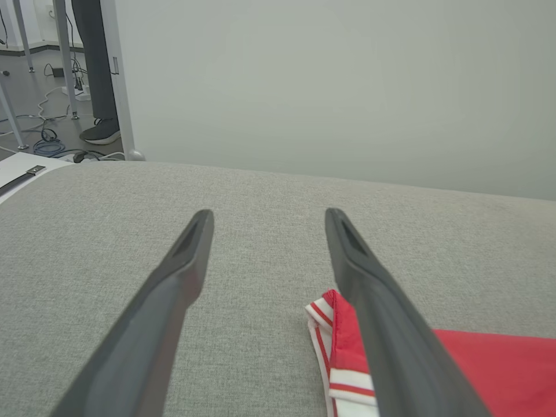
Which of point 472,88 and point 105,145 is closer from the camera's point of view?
point 472,88

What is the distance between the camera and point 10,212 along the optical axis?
1.012 ft

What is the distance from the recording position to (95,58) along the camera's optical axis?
101.0cm

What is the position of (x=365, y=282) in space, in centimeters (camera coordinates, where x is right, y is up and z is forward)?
(2.3, -2.0, 7.7)

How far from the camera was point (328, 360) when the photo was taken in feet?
0.691

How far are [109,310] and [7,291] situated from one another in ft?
0.318

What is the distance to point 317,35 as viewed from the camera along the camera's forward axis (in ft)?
1.737

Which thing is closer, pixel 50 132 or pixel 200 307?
pixel 200 307

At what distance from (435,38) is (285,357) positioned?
0.616 m

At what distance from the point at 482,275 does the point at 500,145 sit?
1.698 feet

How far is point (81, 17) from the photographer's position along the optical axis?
929mm

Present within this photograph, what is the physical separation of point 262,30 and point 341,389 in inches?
22.52

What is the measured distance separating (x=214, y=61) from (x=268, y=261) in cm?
46.0

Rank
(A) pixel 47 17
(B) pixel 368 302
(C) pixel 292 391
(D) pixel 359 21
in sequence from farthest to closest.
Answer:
(A) pixel 47 17
(D) pixel 359 21
(C) pixel 292 391
(B) pixel 368 302

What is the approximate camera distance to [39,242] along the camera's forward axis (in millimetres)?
271

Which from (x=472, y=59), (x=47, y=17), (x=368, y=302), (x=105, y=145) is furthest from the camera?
(x=47, y=17)

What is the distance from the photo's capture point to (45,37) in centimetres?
214.9

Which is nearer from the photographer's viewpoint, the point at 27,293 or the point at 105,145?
the point at 27,293

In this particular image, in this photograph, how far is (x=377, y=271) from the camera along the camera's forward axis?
78mm

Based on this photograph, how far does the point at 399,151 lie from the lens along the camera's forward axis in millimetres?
683

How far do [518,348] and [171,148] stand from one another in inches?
27.11

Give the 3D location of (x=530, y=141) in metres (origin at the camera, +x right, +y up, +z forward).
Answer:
(0.588, 0.156, 0.671)

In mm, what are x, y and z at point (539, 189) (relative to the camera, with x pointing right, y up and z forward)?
(680, 49, 756)
